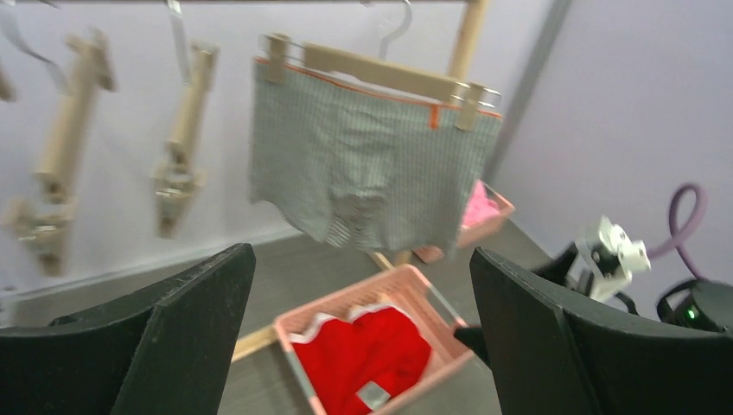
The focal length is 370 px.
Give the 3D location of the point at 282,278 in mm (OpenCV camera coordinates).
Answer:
(-175, 144, 780)

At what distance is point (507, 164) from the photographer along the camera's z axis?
1089 mm

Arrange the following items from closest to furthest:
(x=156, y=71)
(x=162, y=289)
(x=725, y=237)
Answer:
(x=162, y=289) < (x=156, y=71) < (x=725, y=237)

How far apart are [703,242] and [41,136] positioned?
115.9cm

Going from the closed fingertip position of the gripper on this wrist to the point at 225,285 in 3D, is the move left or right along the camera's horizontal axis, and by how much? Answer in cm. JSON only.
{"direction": "left", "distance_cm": 4.2}

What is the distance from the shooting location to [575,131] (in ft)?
2.923

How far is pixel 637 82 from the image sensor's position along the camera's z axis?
756mm

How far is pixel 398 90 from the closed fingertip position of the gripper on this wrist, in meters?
0.349

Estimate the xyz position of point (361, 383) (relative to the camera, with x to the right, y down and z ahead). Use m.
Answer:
(-0.006, 0.257, 0.551)

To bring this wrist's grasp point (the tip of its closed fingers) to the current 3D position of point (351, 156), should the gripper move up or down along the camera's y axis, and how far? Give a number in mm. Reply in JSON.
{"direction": "up", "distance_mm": 91}

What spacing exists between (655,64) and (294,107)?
719 millimetres

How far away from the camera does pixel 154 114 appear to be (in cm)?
60.5

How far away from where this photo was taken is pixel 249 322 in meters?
0.693

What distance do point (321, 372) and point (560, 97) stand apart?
0.826 metres

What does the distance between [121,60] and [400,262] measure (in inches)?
22.96

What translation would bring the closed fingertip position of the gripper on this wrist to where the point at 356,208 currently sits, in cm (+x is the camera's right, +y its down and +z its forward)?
(-1.2, -1.9, 40.3)

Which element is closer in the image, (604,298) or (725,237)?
(604,298)

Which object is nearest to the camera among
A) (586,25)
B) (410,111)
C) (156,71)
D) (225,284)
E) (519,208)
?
(225,284)

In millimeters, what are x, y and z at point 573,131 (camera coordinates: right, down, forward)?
(501, -189, 896)

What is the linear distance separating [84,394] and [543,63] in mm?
1067

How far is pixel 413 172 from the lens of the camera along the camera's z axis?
0.520 m

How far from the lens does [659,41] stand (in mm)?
710

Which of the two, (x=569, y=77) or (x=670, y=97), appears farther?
(x=569, y=77)

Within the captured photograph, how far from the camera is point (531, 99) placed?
97.9 centimetres

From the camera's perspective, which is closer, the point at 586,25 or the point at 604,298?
the point at 604,298

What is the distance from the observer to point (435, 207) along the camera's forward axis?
0.554 meters

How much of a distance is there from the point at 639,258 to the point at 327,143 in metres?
0.364
